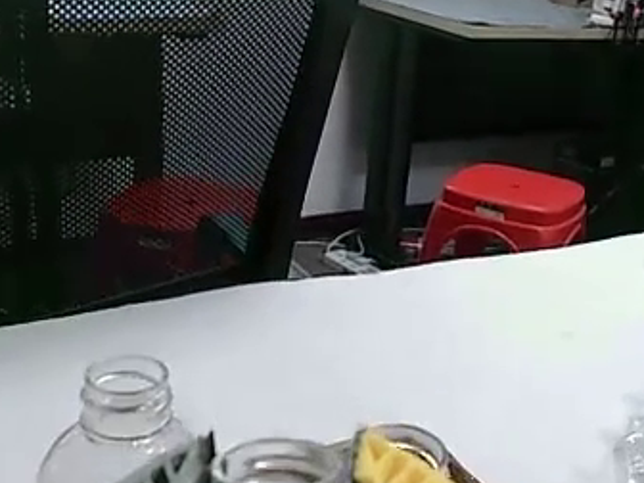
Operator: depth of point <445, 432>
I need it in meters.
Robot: Around 0.362m.
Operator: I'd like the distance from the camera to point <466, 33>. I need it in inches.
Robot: About 81.0in from the camera.
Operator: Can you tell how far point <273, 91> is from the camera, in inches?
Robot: About 20.8in from the camera.
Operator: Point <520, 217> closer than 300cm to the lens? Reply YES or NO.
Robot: YES.
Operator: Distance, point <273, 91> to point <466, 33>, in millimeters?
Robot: 1621mm
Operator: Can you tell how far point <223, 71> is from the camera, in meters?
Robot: I'd estimate 0.507m.
